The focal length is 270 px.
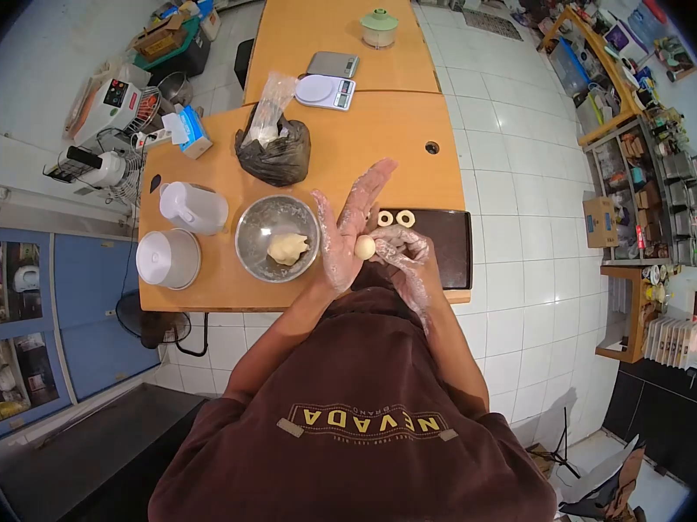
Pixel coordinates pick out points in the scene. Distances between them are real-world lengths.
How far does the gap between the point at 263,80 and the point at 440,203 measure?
2.533 feet

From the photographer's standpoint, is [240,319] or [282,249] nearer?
[282,249]

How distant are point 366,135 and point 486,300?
1192mm

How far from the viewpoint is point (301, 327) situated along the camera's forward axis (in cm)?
34.1

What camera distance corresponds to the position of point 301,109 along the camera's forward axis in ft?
2.554

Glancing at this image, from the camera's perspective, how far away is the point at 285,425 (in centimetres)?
20.7

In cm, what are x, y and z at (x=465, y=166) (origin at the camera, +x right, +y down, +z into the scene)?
(74.4, -60.5, 151.2)

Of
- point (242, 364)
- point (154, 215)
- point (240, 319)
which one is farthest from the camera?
point (240, 319)

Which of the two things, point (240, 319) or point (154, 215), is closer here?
point (154, 215)

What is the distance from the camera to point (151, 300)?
78.8 centimetres

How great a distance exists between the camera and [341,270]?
298 mm

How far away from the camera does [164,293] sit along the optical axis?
798 mm

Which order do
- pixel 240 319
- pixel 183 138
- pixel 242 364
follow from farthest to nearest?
pixel 240 319 → pixel 183 138 → pixel 242 364

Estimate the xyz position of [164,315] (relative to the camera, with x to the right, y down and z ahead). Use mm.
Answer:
(-1131, 325, 1342)

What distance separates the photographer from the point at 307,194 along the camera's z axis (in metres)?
0.806

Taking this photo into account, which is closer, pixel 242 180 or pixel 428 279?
pixel 428 279

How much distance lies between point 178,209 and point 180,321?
126.1cm

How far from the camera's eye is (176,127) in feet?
2.259

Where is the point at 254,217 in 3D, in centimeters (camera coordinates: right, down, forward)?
(-27.0, -12.6, 73.7)

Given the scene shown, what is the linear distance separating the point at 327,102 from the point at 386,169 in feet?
2.041

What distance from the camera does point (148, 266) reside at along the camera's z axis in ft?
2.183

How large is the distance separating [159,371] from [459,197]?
2016 millimetres

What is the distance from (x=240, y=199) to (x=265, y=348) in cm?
60.2
